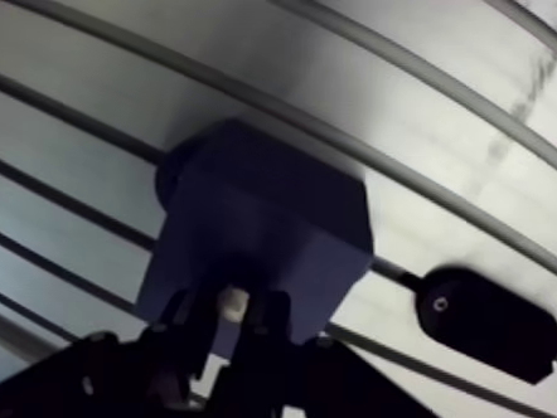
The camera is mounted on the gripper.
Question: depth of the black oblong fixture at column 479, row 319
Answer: That's 25.9 centimeters.

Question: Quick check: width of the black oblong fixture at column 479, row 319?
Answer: Looks like 4.3 centimeters.

